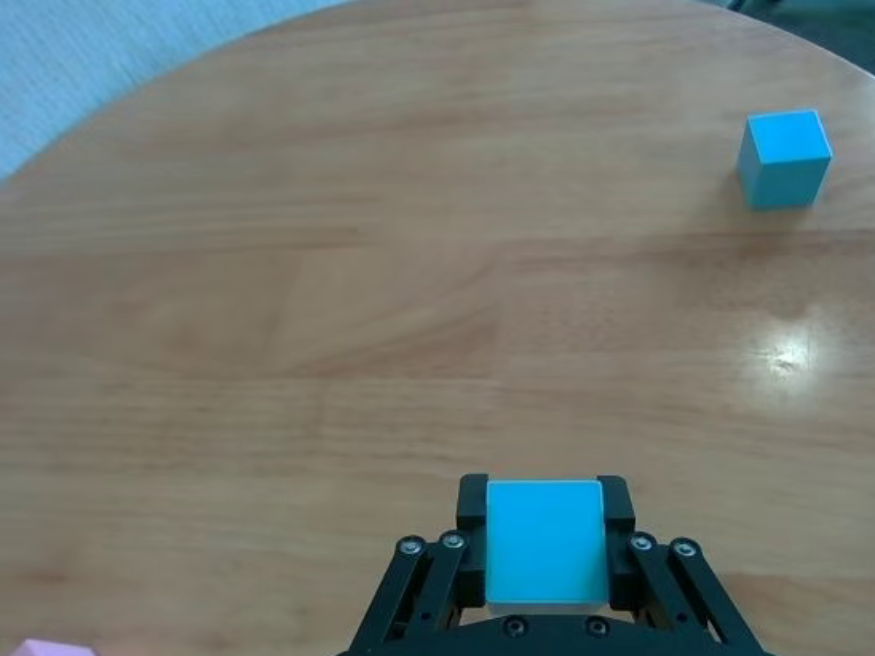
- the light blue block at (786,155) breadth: 4.1 centimetres
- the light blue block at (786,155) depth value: 26.8 centimetres
